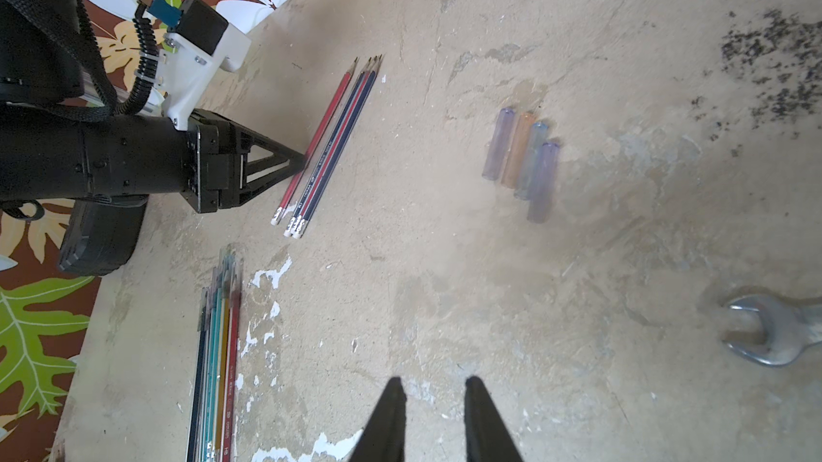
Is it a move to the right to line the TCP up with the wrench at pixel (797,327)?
yes
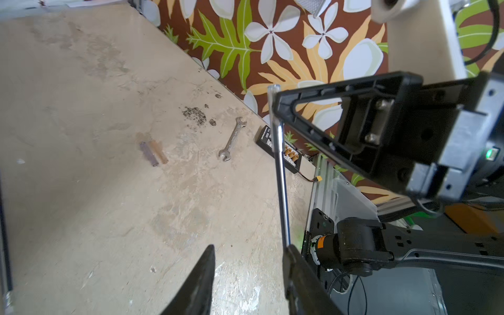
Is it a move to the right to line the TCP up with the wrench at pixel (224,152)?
no
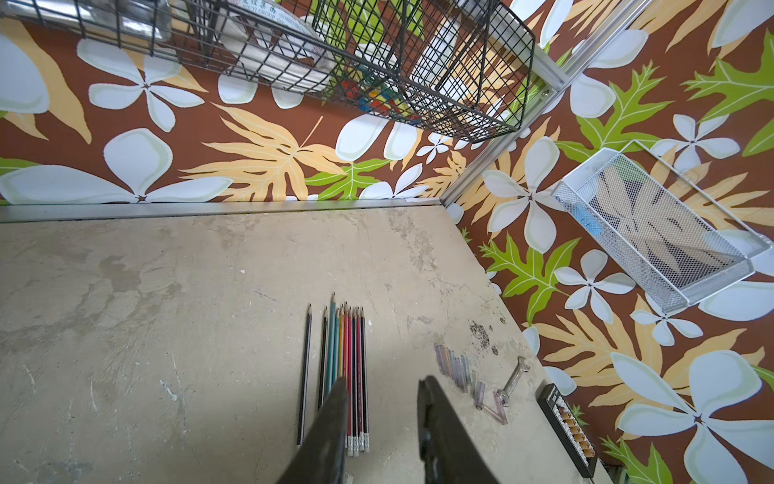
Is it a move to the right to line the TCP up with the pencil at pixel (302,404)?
no
